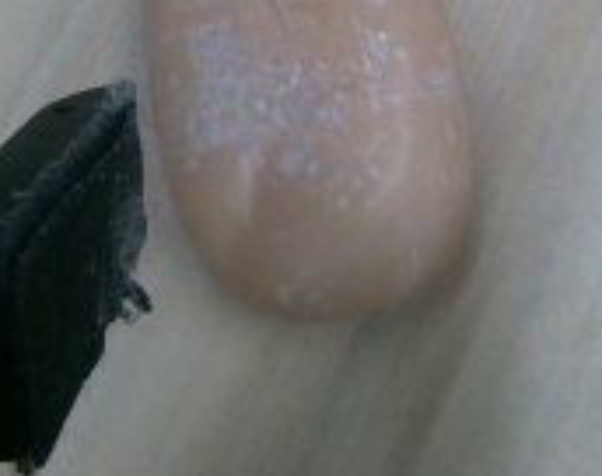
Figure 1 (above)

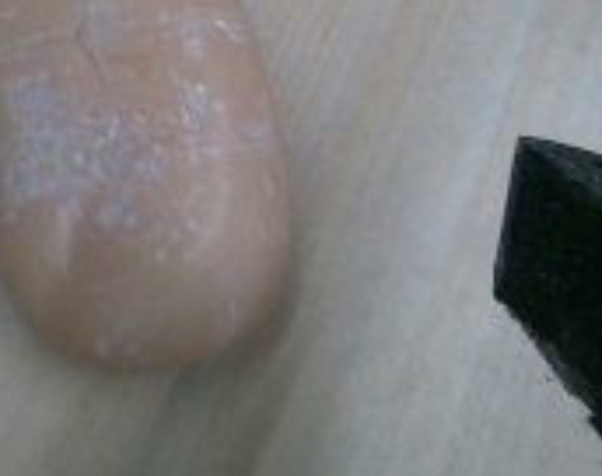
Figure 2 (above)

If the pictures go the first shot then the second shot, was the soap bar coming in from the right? Yes
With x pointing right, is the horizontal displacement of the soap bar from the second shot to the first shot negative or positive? Positive
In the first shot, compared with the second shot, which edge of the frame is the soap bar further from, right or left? Left
